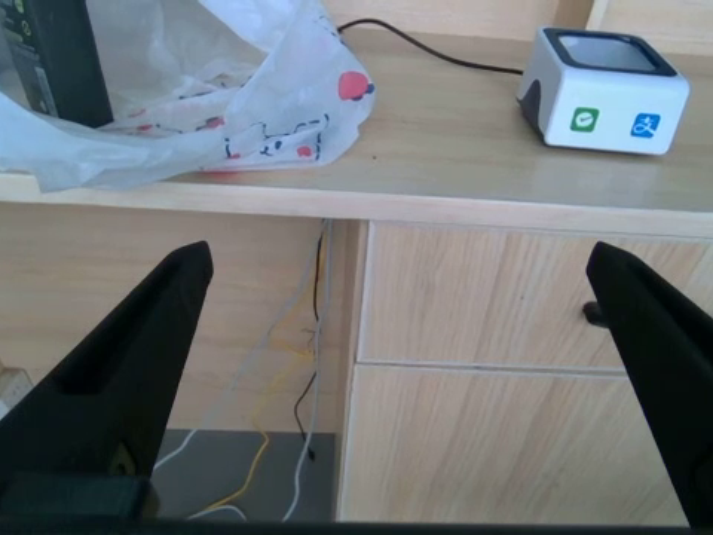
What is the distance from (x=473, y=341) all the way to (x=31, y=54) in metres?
0.36

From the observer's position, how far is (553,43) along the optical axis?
0.38 metres

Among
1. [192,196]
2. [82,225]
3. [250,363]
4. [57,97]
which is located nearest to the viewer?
[192,196]

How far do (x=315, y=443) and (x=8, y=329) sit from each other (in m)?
0.71

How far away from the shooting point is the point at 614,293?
11.8 cm

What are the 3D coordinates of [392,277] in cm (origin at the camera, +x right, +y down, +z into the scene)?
(2.5, 0.7, 33.4)

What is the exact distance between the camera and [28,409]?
75mm

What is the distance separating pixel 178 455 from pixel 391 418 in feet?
2.91

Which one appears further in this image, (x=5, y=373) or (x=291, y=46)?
(x=5, y=373)

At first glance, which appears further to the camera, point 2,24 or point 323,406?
point 323,406

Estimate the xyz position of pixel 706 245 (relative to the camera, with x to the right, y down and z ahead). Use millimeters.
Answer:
(233, -14, 316)

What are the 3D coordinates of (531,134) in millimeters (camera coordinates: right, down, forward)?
(141, -107, 390)

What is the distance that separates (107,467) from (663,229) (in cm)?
33.2

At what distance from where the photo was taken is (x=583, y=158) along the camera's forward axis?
0.36 metres

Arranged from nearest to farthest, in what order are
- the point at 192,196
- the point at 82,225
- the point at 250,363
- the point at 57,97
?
the point at 192,196 < the point at 57,97 < the point at 82,225 < the point at 250,363

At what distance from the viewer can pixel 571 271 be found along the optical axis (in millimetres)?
330

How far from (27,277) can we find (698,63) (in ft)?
3.86

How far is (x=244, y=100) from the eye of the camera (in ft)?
1.07

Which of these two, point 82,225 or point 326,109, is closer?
point 326,109

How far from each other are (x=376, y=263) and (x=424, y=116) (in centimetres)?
15.6

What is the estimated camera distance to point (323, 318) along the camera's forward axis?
961mm

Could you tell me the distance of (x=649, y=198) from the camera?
0.31 meters

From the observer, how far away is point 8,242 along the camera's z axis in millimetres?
882
